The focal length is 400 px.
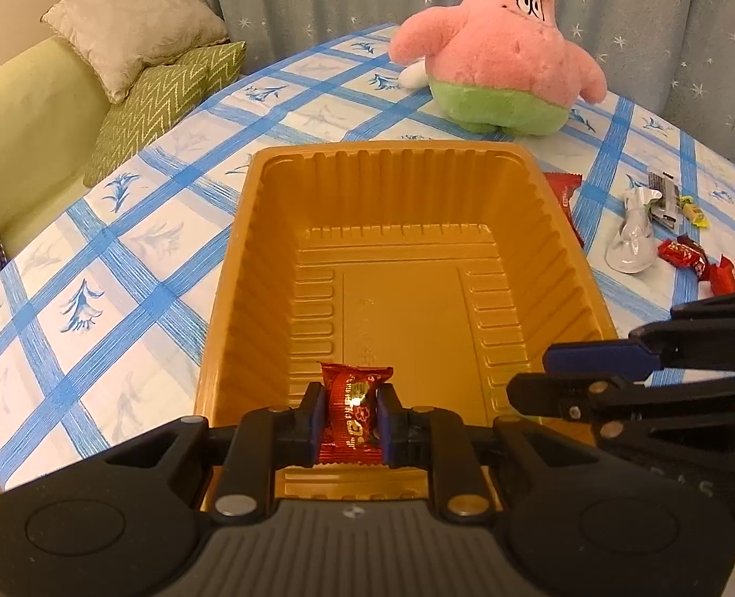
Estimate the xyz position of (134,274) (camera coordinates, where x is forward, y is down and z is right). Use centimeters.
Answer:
(29.4, -2.1, -19.7)

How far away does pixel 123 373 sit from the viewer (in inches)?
9.57

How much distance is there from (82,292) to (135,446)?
29.4cm

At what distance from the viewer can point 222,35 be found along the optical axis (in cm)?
93.3

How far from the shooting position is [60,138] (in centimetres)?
79.8

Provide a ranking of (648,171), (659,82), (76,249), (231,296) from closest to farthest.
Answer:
1. (231,296)
2. (76,249)
3. (648,171)
4. (659,82)

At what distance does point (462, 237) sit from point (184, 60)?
97.7cm

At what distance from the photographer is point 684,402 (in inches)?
3.29

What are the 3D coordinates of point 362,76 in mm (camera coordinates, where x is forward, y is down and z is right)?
(482, -304, -5)

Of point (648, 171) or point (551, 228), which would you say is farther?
point (648, 171)

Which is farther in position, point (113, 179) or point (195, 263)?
point (113, 179)

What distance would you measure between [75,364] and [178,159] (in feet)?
0.827

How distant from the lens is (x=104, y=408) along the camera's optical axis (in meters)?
0.226

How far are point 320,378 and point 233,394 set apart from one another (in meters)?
0.070

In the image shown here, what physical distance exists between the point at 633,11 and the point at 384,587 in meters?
0.684

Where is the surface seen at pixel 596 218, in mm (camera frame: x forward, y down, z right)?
(317, -73, 213)

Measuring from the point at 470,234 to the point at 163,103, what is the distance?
79.1cm

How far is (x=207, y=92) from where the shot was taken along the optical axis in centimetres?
79.0

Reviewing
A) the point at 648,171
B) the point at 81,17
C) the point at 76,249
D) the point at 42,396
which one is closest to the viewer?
the point at 42,396

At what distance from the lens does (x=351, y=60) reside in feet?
1.696

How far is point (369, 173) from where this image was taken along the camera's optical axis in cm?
28.5

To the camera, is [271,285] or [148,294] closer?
[271,285]

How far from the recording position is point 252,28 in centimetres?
90.3
